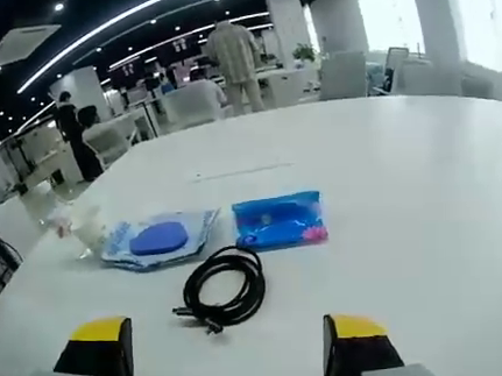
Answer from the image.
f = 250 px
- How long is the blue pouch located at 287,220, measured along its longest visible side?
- 4.8 inches
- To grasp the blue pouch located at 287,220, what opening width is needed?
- 2.8 inches
